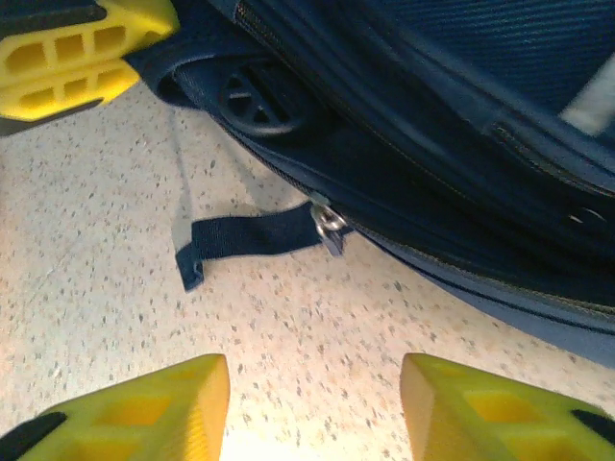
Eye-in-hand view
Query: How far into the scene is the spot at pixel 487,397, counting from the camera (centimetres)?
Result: 7.0
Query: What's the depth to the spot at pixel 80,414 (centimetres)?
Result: 6.4
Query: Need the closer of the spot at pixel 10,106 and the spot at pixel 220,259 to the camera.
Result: spot at pixel 10,106
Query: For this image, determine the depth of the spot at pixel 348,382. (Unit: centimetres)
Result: 19.1
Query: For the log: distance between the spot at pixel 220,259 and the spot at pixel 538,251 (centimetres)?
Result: 16.4
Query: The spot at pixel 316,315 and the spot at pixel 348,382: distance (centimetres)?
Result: 3.7
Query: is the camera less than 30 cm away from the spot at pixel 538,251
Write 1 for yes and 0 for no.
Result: 1
